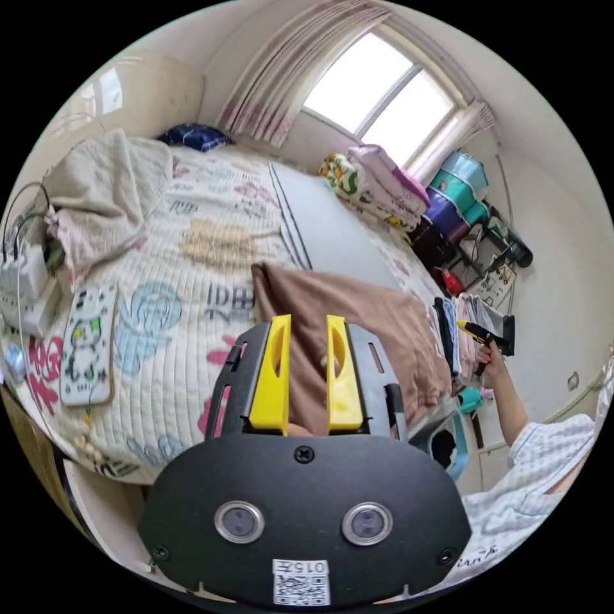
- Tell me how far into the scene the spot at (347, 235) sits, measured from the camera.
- 875 millimeters
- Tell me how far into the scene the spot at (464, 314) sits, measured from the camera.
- 781 millimeters
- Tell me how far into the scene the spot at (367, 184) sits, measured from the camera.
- 1366 millimeters
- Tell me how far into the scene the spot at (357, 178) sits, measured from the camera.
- 1353 millimeters
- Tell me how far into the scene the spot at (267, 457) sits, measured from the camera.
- 43 millimeters
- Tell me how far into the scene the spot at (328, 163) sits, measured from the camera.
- 1653 millimeters
